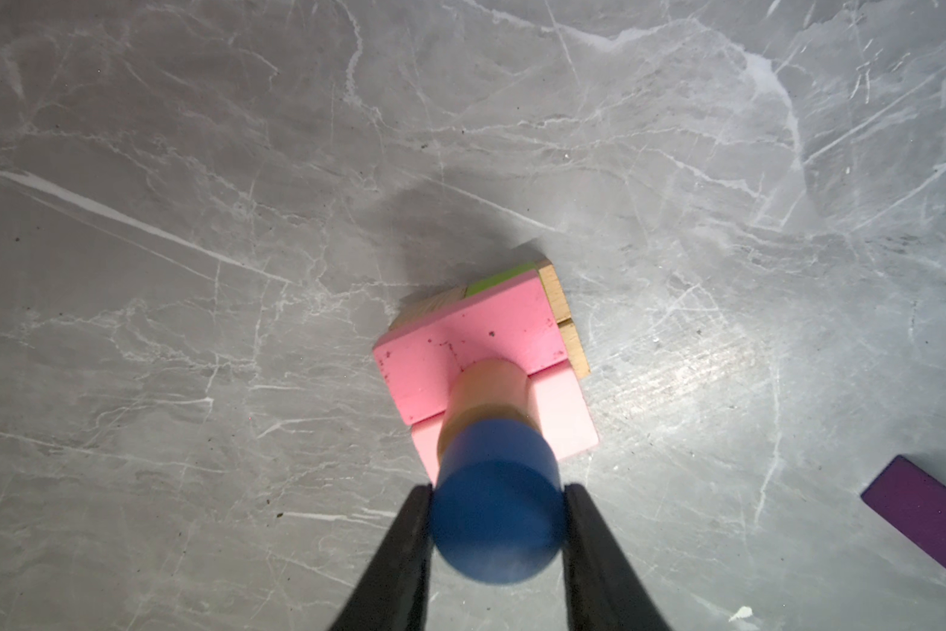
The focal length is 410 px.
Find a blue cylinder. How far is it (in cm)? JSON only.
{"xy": [498, 505], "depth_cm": 8.6}
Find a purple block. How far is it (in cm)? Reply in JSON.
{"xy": [929, 513], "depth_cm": 19.8}
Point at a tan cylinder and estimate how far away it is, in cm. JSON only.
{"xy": [491, 387], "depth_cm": 11.4}
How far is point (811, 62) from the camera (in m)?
0.176
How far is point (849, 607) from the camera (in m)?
0.225
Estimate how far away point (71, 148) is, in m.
0.179
